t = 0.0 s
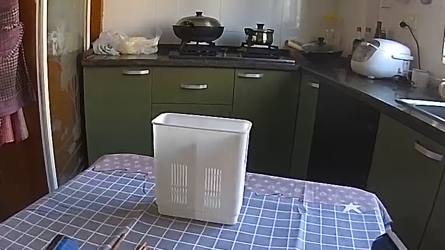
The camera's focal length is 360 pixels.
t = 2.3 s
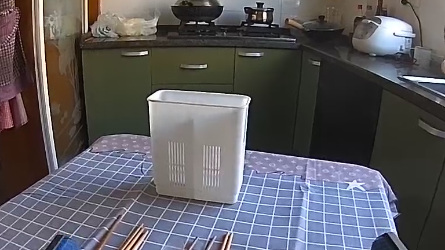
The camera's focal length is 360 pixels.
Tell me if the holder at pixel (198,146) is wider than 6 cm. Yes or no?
yes
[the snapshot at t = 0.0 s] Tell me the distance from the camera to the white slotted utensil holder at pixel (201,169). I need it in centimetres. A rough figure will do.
52
